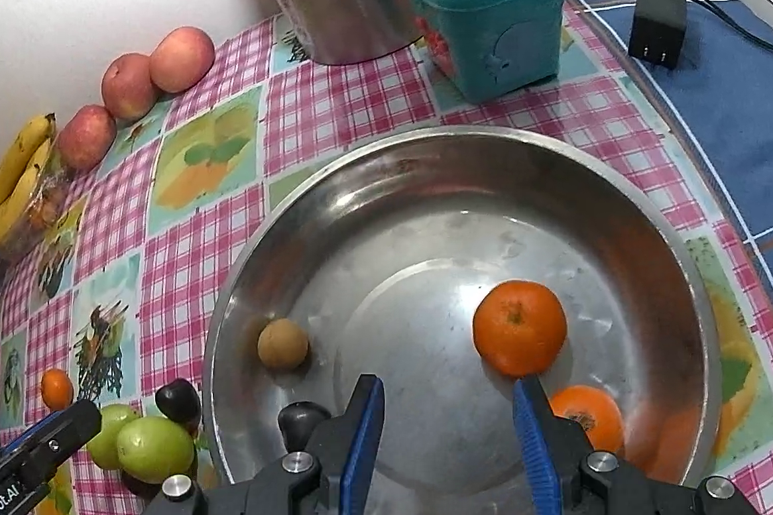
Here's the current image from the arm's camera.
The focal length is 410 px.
Pretend the robot grabs the steel plate at [382, 255] and brings it to the black adapter. Does the gripper carry it left or right in the frame?
[a] right
[b] left

[a] right

Is the teal box at [488, 22] to the right of the black adapter or to the left of it, in the image?
[a] left
[b] right

[a] left

State which way the tangerine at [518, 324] must move sideways for it to be horizontally centred in the photo.
[a] left
[b] right

[a] left

Is the tangerine too wide for a 6 cm grip?
[a] Yes
[b] No

[b] No

If the robot picked up the black adapter and carried it over to the tangerine, would it move up or down in the image?
[a] up
[b] down

[b] down

vertically in the picture, does the teal box at [488, 22] go down or up to reach the tangerine?
[a] down
[b] up

[a] down

